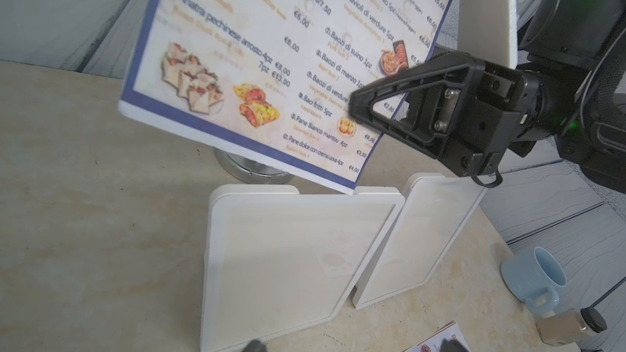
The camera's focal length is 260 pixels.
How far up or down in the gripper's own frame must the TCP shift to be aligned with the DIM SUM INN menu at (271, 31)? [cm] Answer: 9.9 centimeters up
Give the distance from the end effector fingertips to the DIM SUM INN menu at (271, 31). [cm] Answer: 13.6 centimeters
